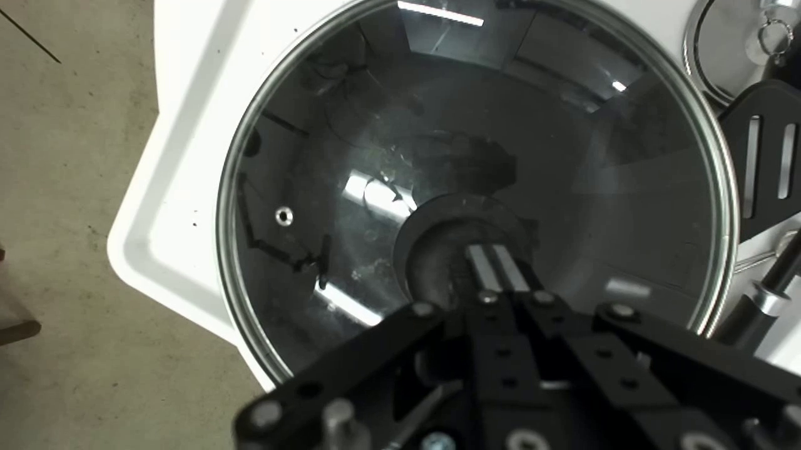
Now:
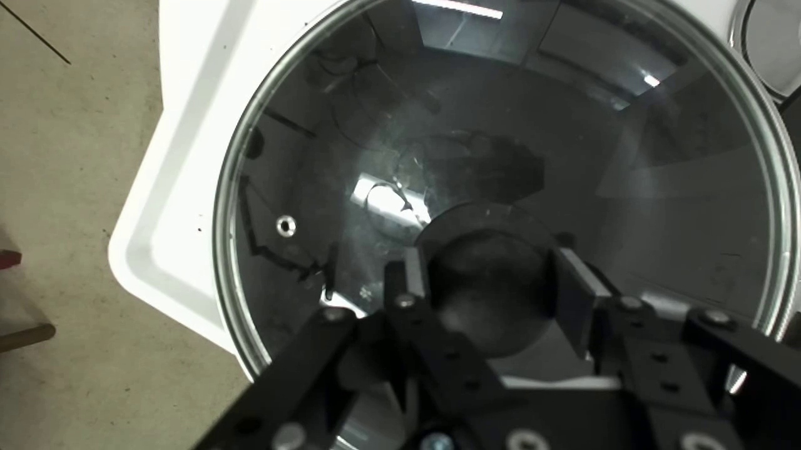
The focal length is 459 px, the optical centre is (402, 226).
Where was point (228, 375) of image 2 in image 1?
[216, 369]
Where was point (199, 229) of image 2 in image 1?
[194, 223]
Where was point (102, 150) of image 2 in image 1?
[87, 146]
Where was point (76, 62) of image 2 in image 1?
[59, 57]
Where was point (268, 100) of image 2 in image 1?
[266, 103]
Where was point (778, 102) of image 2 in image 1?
[726, 105]
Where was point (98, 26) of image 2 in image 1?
[81, 21]
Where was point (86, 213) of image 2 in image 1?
[70, 209]
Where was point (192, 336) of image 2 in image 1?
[180, 331]
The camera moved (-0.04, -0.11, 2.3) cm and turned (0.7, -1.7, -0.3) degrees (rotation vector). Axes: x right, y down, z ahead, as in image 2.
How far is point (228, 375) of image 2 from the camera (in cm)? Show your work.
Match in image 1: (216, 369)
Lens distortion: small
Corrected for the turn = (216, 369) rotated by (-0.7, 1.7, 0.3) degrees = (230, 373)
Parallax in x = 230 − 228 = 2 px, too small to triangulate
Depth ≈ 129.0 cm
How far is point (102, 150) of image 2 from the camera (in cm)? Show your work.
Match in image 1: (87, 146)
Lens distortion: small
Corrected for the turn = (87, 146) rotated by (-0.7, 1.7, 0.3) degrees = (108, 152)
Parallax in x = 108 − 102 = 6 px, too small to triangulate
Depth ≈ 120.0 cm
